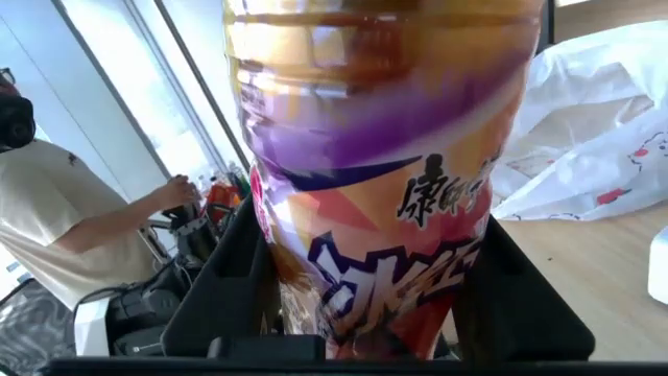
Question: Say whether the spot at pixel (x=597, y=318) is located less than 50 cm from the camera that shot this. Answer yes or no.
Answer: yes

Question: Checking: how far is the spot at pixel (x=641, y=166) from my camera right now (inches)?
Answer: 12.9 in

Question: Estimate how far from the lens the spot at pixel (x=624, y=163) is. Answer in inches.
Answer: 13.0 in

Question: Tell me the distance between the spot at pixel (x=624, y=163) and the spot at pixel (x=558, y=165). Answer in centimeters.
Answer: 5.4 cm

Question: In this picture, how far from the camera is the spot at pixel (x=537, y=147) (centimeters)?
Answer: 53.5 cm

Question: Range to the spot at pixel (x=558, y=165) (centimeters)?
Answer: 36.1 cm

